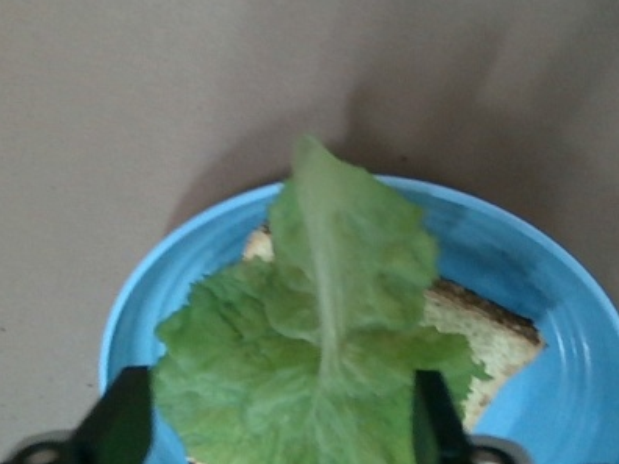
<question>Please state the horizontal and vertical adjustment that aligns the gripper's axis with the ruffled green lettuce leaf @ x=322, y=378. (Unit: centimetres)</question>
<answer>right by 1.0 cm, up by 0.5 cm</answer>
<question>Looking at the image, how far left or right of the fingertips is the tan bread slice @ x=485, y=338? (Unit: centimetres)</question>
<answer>right by 6.9 cm</answer>
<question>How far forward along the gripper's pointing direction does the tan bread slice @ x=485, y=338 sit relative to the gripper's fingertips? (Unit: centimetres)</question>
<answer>5.4 cm</answer>
